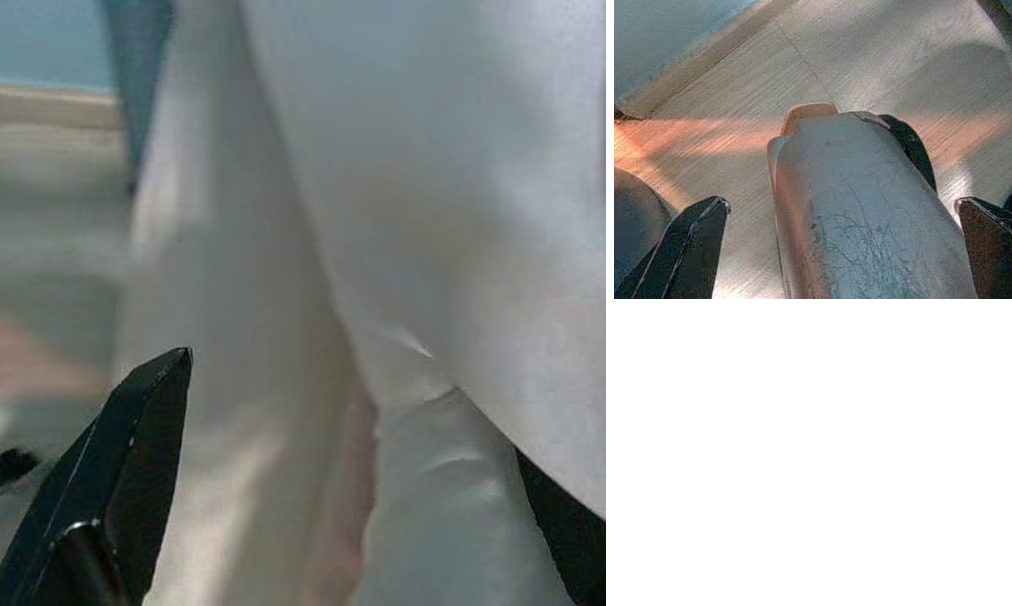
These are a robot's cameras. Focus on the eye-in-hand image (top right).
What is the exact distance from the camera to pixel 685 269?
0.083 meters

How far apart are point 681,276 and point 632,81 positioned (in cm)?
48.4

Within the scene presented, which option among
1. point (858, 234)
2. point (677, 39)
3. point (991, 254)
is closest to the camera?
point (991, 254)

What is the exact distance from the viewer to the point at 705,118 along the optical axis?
559 millimetres

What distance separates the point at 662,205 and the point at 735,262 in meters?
0.128

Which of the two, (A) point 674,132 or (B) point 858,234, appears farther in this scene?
(A) point 674,132

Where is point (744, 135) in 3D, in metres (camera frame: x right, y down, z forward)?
(-0.096, -0.019, 0.561)

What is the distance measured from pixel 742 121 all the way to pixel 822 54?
147 millimetres

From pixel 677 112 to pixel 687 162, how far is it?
0.072 metres

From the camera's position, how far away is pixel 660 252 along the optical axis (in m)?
0.081

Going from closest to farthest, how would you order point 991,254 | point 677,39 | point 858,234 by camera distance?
point 991,254
point 858,234
point 677,39

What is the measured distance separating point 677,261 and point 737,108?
19.24 inches

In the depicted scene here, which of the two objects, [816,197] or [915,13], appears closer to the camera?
[816,197]

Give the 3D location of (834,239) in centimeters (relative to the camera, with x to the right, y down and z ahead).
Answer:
(0.7, 3.0, 13.3)

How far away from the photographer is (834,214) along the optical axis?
0.143 m

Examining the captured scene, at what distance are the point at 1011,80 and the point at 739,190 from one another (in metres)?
0.433

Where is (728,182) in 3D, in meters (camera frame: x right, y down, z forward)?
(-0.117, 0.046, 0.559)

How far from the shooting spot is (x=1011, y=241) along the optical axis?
0.086 m

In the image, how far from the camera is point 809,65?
1.841 ft

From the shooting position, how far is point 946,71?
1.914 ft

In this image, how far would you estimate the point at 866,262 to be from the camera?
123 mm

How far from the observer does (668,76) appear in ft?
1.698
